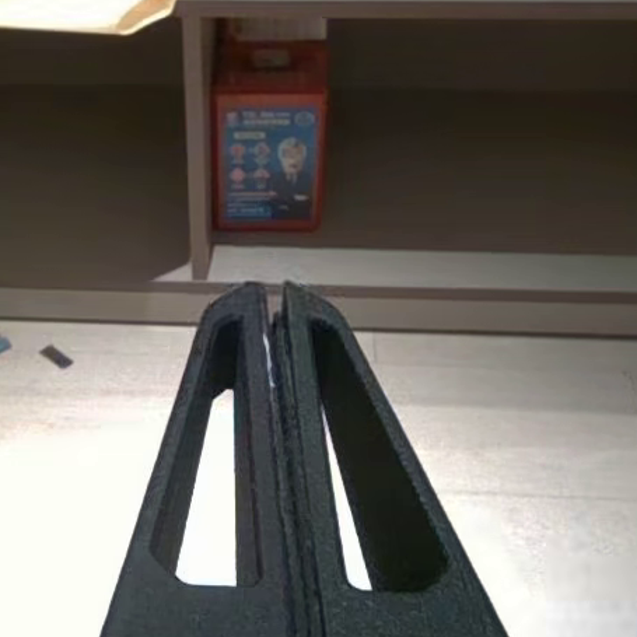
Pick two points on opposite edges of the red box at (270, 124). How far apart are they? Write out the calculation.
True span ~ 22.8 cm
Edge pixels: (270, 42), (270, 228)
Apparent span = 228 - 42 = 186 px
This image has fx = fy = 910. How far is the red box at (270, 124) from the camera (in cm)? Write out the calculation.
Depth = focal length * true span / apparent span = 910 * 22.8 / 186 = 111.5 cm
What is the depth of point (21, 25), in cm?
83.3
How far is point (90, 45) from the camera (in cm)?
140.9
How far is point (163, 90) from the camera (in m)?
1.420
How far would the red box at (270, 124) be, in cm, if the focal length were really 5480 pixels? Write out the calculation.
Depth = focal length * true span / apparent span = 5480 * 22.8 / 186 = 671.7 cm
